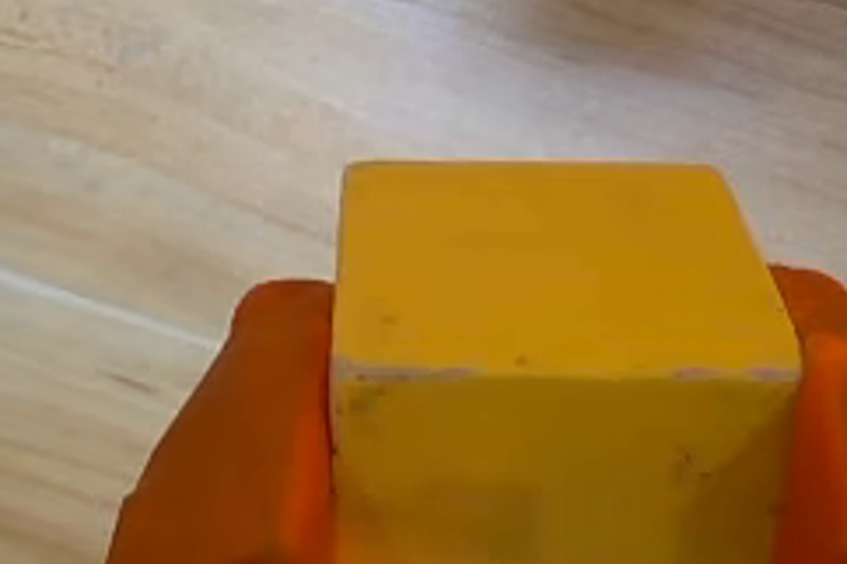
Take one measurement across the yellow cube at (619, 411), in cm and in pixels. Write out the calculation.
Actual size ~ 4.0 cm
Endpoints: (334, 411), (789, 411)
Apparent size = 789 - 334 = 455 px
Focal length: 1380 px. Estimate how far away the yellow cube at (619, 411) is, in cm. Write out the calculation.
Distance from the camera = focal length * actual size / apparent size = 1380 * 4.0 / 455 = 12.1 cm
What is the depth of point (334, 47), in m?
0.224
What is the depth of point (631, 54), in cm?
21.8
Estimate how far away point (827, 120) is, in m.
0.219
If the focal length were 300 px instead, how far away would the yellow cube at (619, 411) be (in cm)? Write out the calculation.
Distance from the camera = focal length * actual size / apparent size = 300 * 4.0 / 455 = 2.6 cm
